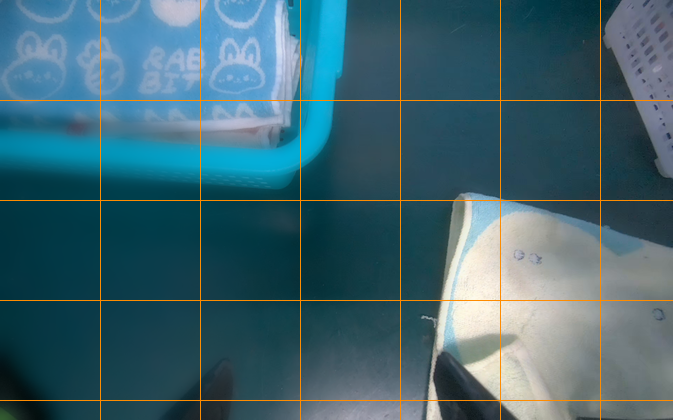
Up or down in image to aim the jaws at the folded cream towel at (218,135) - up
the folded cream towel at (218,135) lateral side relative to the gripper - left
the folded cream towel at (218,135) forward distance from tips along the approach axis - 15.7 cm
